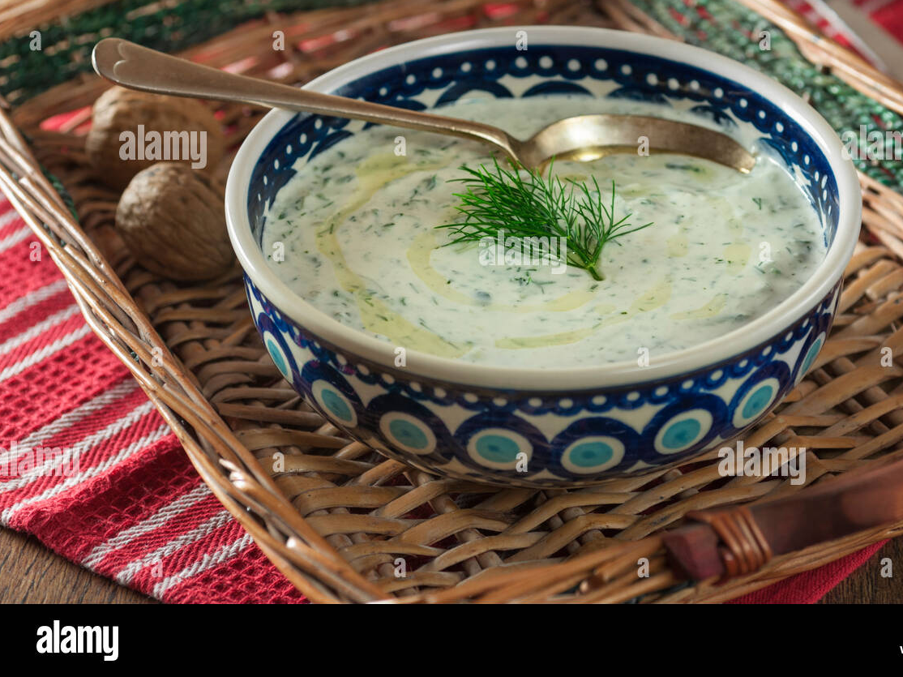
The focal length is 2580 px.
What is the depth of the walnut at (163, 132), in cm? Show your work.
Opposite edges: (85, 139), (225, 138)
Real size ≈ 4.2 cm
Size in the image = √((225 − 85)² + (139 − 138)²) = 140 px
Distance from the camera = focal length × real size ÷ size in the image = 2580 × 4.2 ÷ 140 = 77.4 cm
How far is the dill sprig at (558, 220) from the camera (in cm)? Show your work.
Opposite edges: (455, 180), (649, 225)
Real size ≈ 5.5 cm
Size in the image = √((649 − 455)² + (225 − 180)²) = 199 px
Distance from the camera = focal length × real size ÷ size in the image = 2580 × 5.5 ÷ 199 = 71.3 cm
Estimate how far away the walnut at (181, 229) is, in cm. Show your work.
Opposite edges: (115, 222), (225, 222)
Real size ≈ 3.2 cm
Size in the image = 225 − 115 = 110 px
Distance from the camera = focal length × real size ÷ size in the image = 2580 × 3.2 ÷ 110 = 75.1 cm
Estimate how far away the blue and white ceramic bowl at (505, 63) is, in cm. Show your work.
Opposite edges: (226, 221), (863, 221)
Real size ≈ 16.1 cm
Size in the image = 863 − 226 = 637 px
Distance from the camera = focal length × real size ÷ size in the image = 2580 × 16.1 ÷ 637 = 65.2 cm
